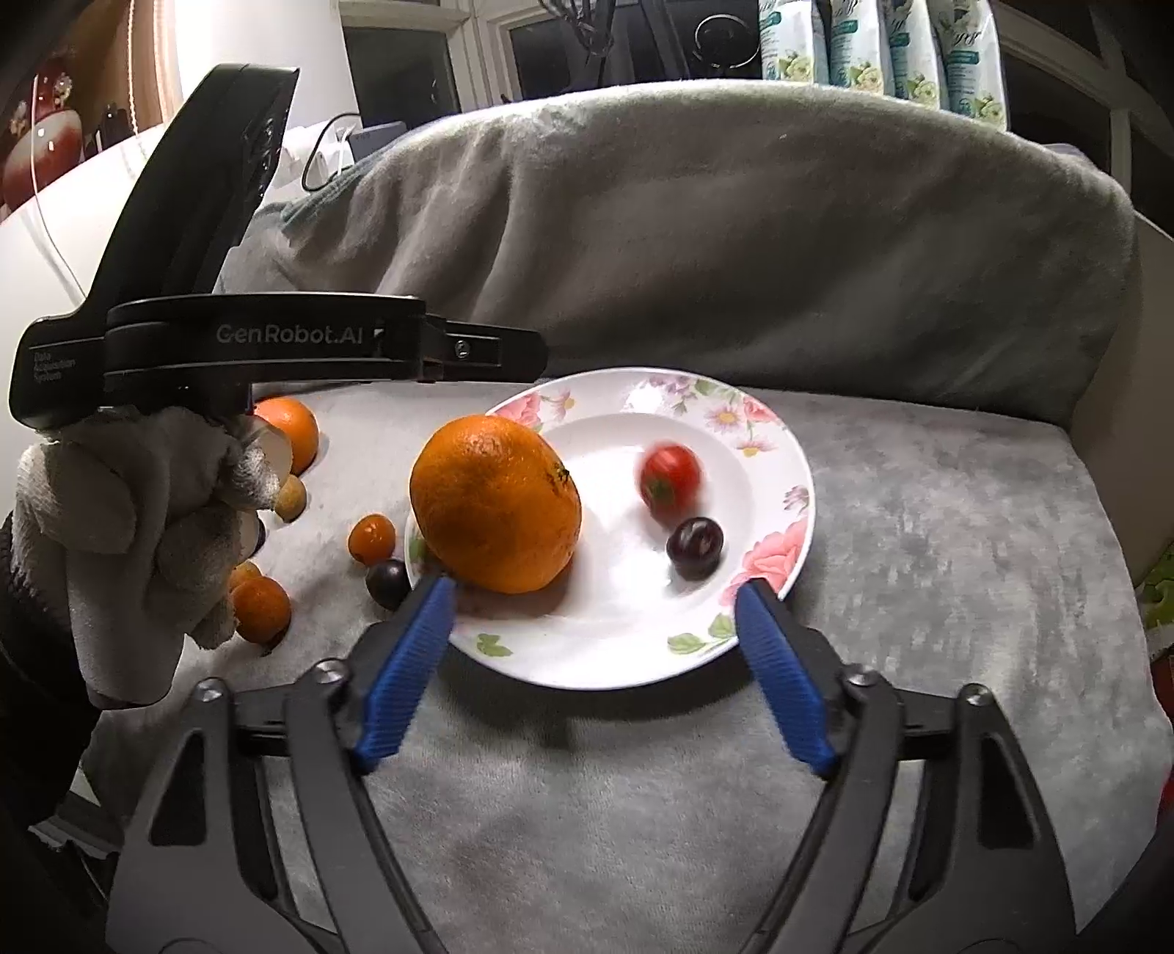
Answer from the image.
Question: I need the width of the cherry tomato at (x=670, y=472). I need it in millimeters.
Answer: Something like 27 millimeters.

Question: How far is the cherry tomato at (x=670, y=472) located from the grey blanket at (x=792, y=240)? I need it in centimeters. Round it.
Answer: Roughly 15 centimeters in a straight line.

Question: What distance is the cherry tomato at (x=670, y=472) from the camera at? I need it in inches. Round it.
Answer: Somewhere near 8 inches.

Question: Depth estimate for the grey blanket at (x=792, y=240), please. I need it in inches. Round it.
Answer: 8 inches from the camera.

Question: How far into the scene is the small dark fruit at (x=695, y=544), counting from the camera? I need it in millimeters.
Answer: 168 millimeters or so.

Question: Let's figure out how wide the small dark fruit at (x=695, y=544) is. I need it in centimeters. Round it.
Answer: I'd estimate 2 centimeters.

